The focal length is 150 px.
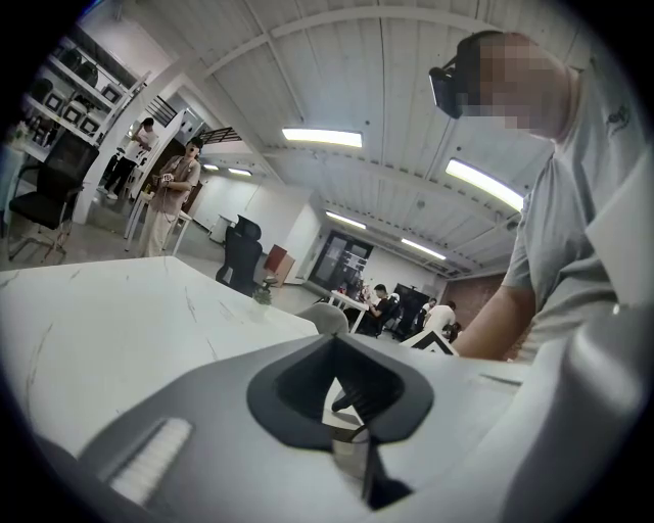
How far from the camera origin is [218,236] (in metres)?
3.78

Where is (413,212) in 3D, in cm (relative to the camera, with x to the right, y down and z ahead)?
(176.6, -98.5, 305.1)

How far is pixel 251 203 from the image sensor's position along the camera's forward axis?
13.689 feet

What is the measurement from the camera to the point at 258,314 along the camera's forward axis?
0.50 metres

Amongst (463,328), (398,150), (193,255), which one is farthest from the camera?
(463,328)

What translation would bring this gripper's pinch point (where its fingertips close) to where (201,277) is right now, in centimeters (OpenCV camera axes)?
(-51.0, 2.0, 38.8)

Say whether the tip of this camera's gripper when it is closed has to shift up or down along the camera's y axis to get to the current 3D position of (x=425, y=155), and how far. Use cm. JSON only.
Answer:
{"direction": "up", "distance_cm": 142.7}

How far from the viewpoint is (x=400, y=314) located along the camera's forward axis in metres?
2.63

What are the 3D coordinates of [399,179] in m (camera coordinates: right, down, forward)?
(1.041, -1.224, 2.129)

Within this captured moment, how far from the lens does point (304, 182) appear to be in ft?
12.90

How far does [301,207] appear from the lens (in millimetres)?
3870

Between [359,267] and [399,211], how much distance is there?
197.4 centimetres

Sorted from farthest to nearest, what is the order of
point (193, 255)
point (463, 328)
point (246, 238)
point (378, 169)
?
point (463, 328)
point (193, 255)
point (378, 169)
point (246, 238)

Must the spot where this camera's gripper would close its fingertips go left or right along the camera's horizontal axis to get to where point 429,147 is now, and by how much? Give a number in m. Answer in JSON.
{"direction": "right", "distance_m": 1.228}

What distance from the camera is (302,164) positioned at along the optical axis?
10.349ft

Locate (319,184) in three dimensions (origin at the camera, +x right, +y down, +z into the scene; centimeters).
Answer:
(-30.6, -189.7, 372.7)

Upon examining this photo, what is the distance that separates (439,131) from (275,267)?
386.0 cm

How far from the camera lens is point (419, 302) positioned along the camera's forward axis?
14.491ft

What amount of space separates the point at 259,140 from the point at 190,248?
276.5 cm

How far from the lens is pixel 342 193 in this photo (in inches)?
145.40

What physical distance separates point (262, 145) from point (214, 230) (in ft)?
8.53

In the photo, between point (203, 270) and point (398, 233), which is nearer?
point (203, 270)

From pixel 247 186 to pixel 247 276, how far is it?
415.4cm

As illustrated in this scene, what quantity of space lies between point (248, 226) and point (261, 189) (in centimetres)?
367.6

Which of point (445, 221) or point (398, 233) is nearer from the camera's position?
point (445, 221)

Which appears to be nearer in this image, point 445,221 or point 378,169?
point 378,169

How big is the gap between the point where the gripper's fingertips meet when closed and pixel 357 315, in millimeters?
2786
